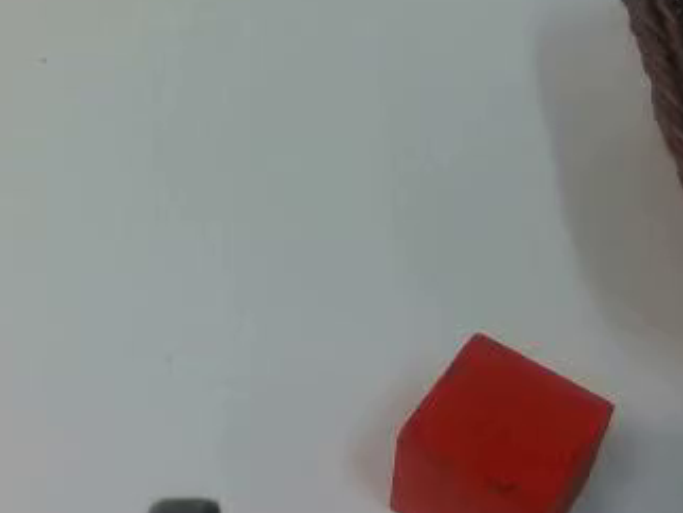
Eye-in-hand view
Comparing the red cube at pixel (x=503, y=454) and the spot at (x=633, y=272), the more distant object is the spot at (x=633, y=272).
